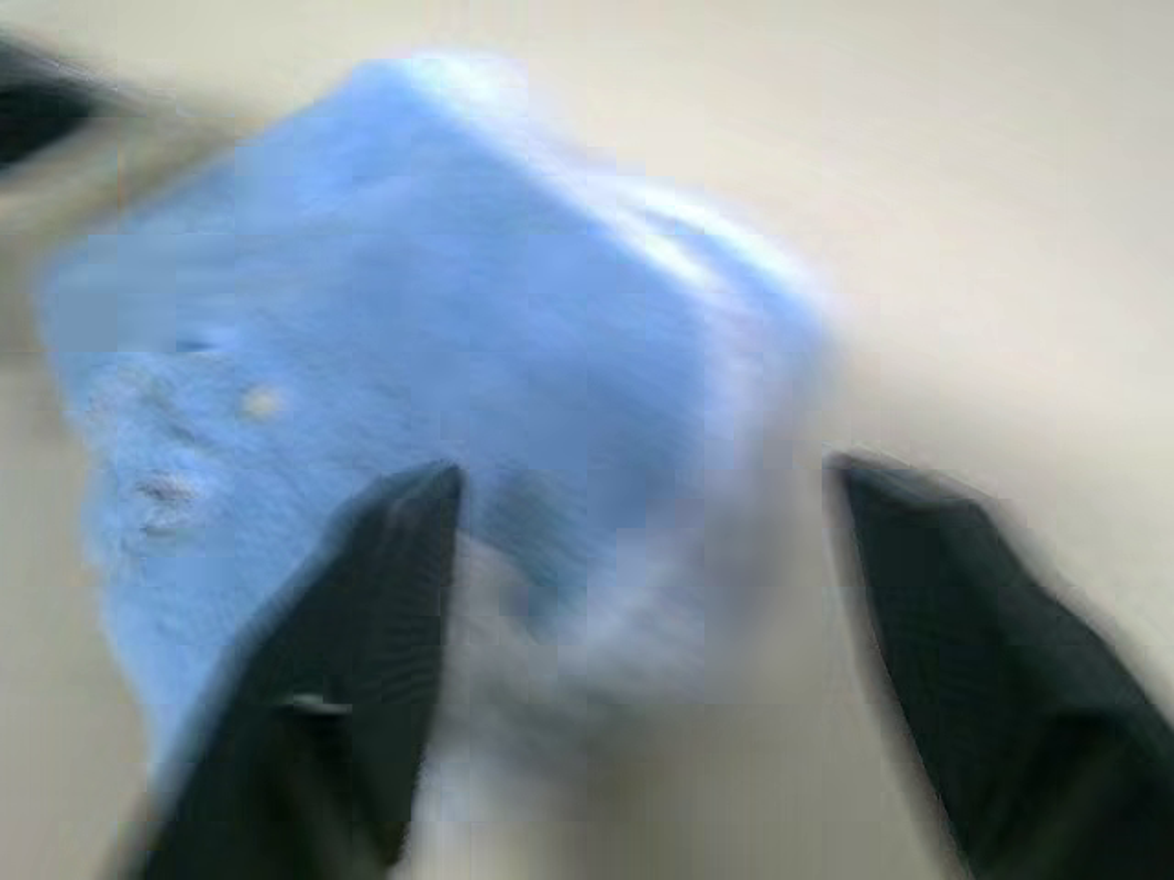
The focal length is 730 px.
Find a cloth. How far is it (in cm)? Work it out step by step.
Pixel: (393, 285)
Edges: (85, 437), (820, 346)
Size in the image = √((820 − 85)² + (437 − 346)²) = 741 px
Real size ≈ 15.4 cm
Distance = focal length × real size / size in the image = 730 × 15.4 / 741 = 15.2 cm
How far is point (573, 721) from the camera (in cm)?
10.0
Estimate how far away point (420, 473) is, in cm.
9.3
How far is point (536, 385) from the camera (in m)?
0.14
